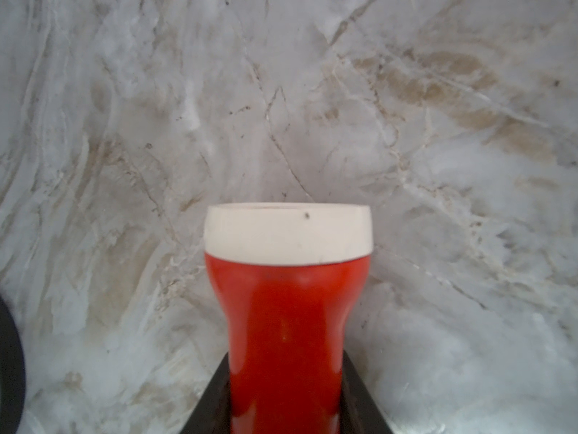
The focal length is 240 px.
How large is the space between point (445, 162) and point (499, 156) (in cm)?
1.7

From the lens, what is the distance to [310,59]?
10.4cm

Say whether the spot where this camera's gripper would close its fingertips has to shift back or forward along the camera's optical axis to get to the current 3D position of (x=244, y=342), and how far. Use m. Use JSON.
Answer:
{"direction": "back", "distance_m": 0.033}

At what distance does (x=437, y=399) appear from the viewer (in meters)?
0.09

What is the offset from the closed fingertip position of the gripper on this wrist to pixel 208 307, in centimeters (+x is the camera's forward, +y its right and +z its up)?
(1.4, -3.4, 1.6)

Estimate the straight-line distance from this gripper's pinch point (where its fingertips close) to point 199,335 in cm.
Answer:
4.0

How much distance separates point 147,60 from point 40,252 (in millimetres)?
113

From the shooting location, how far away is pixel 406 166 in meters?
0.09

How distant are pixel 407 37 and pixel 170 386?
6.74 inches

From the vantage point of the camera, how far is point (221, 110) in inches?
4.37

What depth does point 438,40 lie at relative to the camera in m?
0.10

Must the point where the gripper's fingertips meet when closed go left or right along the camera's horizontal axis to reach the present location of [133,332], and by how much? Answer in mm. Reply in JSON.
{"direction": "left", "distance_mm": 73}

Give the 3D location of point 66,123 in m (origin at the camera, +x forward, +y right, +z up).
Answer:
(0.129, -0.120, 0.047)

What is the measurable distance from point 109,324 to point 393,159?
0.15 m

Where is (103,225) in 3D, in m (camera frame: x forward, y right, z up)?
(0.121, -0.095, -0.004)

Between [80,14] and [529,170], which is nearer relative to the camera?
[529,170]

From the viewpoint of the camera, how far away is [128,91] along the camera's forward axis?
0.400 feet

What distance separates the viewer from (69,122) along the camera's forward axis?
128mm

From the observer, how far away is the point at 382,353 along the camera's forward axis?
0.301 feet

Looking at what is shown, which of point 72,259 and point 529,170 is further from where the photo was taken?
point 72,259

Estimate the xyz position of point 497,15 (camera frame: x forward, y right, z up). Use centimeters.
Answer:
(9.1, 7.4, 6.7)

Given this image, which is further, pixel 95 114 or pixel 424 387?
pixel 95 114

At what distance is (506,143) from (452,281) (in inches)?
1.93

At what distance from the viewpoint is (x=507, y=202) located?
8.7 centimetres
